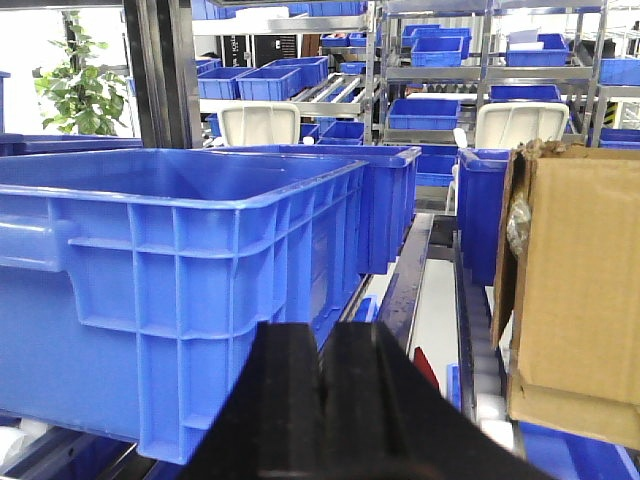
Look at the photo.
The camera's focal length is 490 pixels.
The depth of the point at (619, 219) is 31.1 cm.
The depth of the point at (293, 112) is 225.3 cm.
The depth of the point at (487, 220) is 64.6 cm.
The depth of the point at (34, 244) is 28.8 cm.
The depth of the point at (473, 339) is 50.9 cm.
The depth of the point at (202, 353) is 29.3 cm.
